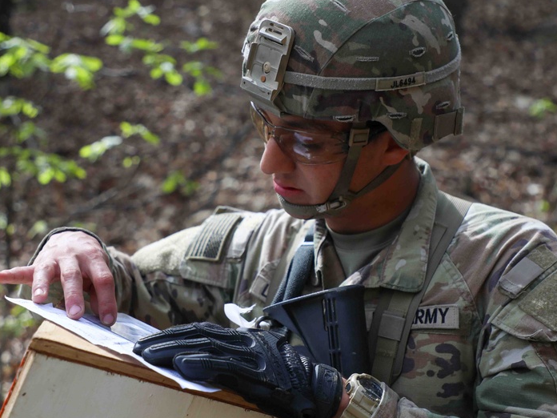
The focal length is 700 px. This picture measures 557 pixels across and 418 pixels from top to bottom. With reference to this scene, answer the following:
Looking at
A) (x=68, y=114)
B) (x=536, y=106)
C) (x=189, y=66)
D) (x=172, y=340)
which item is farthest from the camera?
(x=68, y=114)

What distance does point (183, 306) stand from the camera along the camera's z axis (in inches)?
94.4

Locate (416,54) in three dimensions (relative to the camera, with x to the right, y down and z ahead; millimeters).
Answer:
(403, -452, 2018)

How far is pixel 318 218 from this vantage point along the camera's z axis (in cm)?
221

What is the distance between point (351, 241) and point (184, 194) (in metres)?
4.17

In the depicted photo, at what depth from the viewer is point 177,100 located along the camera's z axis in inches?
326

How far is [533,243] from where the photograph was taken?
6.42 feet

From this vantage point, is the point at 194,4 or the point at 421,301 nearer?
the point at 421,301

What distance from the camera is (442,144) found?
675 cm

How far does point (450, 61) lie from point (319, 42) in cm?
44

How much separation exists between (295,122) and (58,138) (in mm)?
5926

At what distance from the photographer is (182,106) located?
26.5ft

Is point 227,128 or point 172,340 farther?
point 227,128

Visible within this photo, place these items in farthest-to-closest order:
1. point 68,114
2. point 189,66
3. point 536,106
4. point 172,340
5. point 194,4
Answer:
point 194,4 > point 68,114 > point 536,106 > point 189,66 > point 172,340

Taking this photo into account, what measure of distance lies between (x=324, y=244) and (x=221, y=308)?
1.40ft

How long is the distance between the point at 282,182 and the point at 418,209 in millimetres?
443

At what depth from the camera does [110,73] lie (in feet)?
18.9

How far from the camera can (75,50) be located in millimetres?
9518

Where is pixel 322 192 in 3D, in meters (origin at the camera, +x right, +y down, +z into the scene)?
(0.13, -0.05, 2.08)

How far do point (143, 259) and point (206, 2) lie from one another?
388 inches

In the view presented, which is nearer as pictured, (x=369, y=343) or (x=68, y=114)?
(x=369, y=343)

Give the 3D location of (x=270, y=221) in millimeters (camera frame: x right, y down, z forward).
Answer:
(-29, 43, 2449)

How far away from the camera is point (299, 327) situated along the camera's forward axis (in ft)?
6.60
